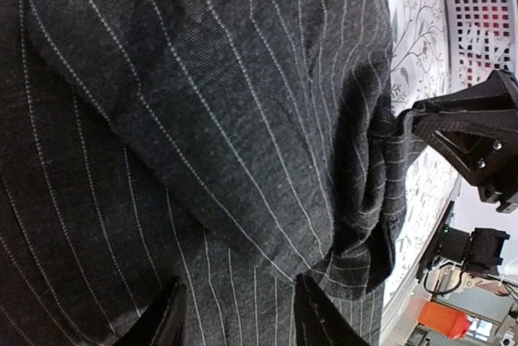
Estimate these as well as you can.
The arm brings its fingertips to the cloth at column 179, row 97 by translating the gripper 0.6 inches left, 2.6 inches up and 0.3 inches forward.
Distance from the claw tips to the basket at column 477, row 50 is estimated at 15.8 inches.
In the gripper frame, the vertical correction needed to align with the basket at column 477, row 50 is 2.8 inches up.
